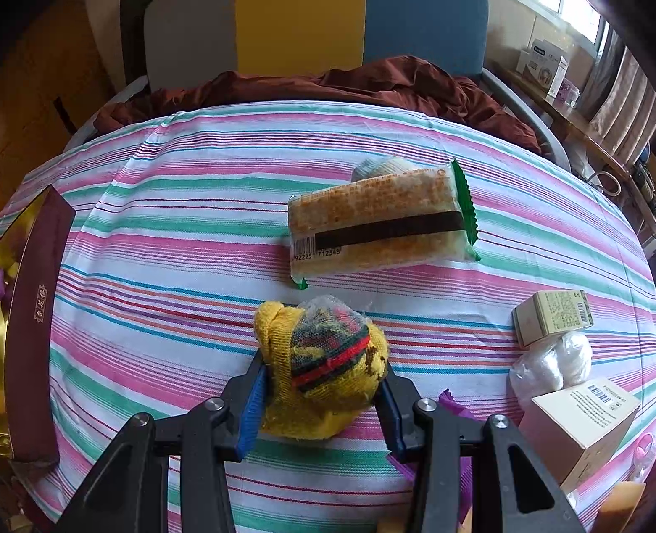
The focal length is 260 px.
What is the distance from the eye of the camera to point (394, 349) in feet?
0.44

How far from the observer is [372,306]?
147 millimetres

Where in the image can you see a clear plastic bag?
[552, 363]

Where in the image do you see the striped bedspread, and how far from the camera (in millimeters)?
[178,203], 182 millimeters

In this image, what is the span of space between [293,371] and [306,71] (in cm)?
79.7

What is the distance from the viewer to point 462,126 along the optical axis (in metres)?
0.27

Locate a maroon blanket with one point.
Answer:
(325, 85)

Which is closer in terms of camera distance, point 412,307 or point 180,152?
point 412,307

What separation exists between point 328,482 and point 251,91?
0.39 meters

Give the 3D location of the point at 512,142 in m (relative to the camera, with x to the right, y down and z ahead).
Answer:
(0.344, -0.239, 0.349)

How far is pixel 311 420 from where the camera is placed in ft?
0.31

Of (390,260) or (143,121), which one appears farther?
(143,121)

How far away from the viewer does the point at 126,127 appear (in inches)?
11.14

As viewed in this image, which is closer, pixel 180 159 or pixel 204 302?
pixel 204 302

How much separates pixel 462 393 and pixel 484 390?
0.055ft

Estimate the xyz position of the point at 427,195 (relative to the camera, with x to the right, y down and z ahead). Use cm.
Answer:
(4.8, -3.5, 11.7)

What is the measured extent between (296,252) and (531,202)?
25.1 centimetres

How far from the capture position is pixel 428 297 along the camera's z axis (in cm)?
15.1

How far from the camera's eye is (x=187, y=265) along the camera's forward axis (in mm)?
155

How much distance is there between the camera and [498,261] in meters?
0.17

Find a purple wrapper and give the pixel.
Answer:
(451, 405)
